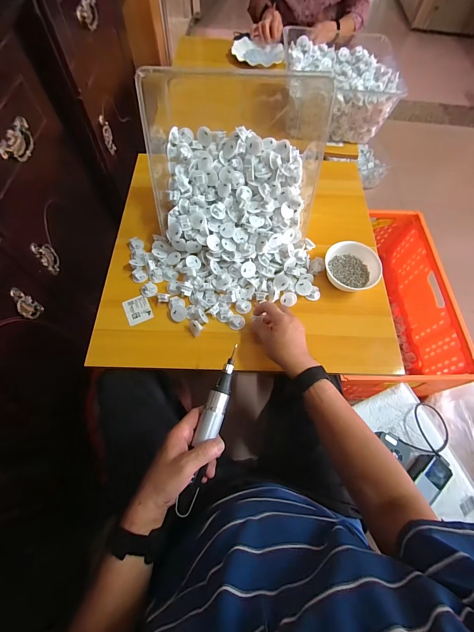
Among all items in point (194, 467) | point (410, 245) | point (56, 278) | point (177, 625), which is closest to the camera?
point (177, 625)

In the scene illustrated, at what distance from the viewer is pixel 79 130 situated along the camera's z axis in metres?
0.629

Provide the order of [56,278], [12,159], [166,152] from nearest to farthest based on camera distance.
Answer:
[12,159] → [166,152] → [56,278]

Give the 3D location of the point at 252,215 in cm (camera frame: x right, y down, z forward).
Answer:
(3.2, -20.7, 59.4)

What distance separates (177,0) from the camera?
192.7 cm

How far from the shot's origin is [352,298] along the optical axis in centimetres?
60.0

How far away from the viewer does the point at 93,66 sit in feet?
2.036

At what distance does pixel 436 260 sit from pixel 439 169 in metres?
0.889

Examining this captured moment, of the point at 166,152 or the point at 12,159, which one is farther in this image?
the point at 166,152

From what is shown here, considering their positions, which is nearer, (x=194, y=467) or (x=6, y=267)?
(x=194, y=467)

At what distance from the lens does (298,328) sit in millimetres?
494

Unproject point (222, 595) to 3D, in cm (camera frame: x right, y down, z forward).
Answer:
(-1.3, 25.4, 26.3)

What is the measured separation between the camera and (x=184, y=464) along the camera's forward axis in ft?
1.195

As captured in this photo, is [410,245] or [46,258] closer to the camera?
[46,258]

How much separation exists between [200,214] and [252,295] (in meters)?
0.195

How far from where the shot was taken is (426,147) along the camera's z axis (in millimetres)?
1494

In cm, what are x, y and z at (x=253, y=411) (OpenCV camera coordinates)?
(5.7, 32.1, 96.9)

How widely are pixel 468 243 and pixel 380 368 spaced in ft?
4.500

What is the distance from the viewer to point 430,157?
1448mm

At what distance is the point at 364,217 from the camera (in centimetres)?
70.2

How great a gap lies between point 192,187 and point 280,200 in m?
0.184

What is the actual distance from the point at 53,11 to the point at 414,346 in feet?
4.002

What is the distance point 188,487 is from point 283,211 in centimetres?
52.0
